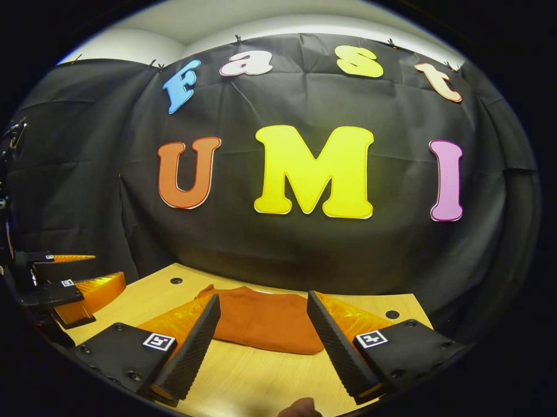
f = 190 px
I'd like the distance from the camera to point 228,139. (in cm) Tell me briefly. 58.7cm.
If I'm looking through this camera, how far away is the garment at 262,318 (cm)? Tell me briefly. Looks like 46.7cm.
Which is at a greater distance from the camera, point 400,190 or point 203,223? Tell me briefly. Point 203,223, by depth.
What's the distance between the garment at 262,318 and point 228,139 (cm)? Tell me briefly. Straight line: 66.6cm.
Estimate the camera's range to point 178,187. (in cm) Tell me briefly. 65.0cm, roughly.
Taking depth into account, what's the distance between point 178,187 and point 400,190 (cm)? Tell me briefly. Around 76.9cm.
